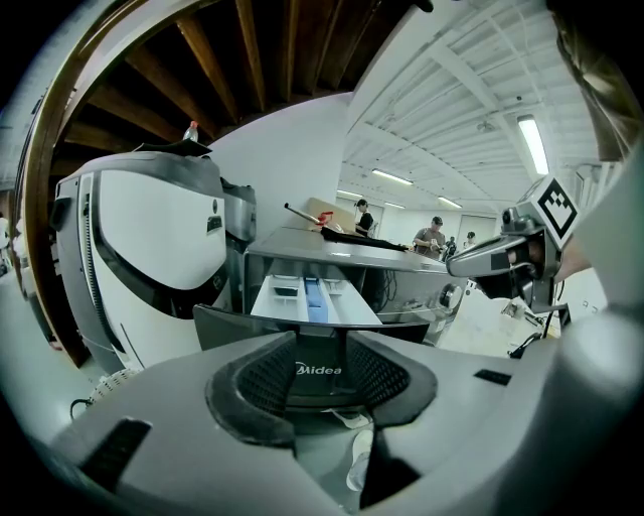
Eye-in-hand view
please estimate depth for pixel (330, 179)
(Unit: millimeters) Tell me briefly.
About 1589 millimeters.
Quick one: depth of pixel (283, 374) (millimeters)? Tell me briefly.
Approximately 85 millimeters.
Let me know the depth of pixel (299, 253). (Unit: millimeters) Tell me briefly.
Roughly 257 millimeters from the viewpoint.
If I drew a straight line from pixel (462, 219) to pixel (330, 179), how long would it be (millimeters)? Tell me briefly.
Close to 5517 millimeters.
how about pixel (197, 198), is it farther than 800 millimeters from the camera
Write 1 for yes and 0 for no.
0
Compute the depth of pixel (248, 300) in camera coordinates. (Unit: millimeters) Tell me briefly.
243 millimeters from the camera.
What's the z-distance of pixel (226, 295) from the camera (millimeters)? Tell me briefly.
Estimated at 646 millimeters.
